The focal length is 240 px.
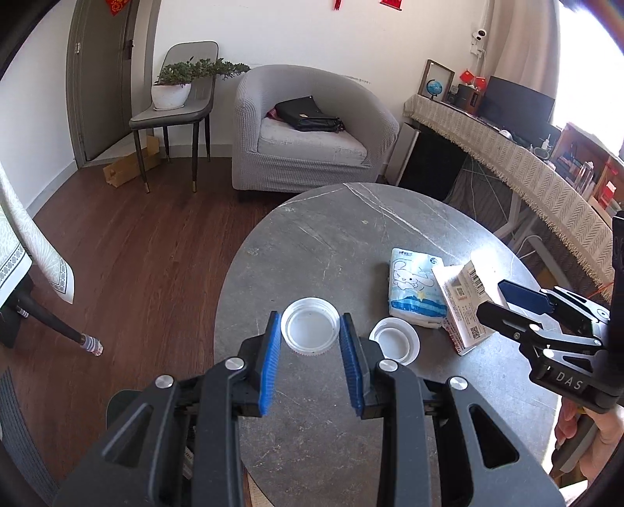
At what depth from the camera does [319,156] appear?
3.086 feet

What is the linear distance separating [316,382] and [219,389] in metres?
0.10

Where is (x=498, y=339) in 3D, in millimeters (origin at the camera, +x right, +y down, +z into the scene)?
(204, 87, 188)

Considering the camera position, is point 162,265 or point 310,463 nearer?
point 310,463

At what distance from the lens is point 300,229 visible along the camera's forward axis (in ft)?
0.81

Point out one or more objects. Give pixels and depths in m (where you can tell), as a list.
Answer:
- cloth-covered desk (519,156)
- box (462,300): 0.171 m
- potted plant (176,89): 0.811 m
- white plastic lid (310,326): 0.121 m
- round grey marble table (332,241): 0.242 m
- blue tissue pack (413,290): 0.185 m

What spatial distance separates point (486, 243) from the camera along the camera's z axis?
0.32 metres

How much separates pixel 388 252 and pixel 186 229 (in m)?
0.93

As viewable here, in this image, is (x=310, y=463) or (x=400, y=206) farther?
(x=400, y=206)

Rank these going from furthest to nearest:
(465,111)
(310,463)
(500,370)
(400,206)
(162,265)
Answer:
(465,111)
(162,265)
(400,206)
(500,370)
(310,463)

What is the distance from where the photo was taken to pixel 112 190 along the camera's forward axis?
41.32 inches

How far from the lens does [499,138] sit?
699 mm

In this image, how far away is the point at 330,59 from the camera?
1080 mm

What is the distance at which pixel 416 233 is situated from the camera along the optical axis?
287mm

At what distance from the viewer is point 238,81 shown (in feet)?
3.57

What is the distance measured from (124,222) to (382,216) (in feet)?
3.83

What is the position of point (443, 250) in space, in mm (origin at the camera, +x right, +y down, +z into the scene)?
(171, -10, 274)

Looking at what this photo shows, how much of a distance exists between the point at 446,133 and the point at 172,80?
1417mm
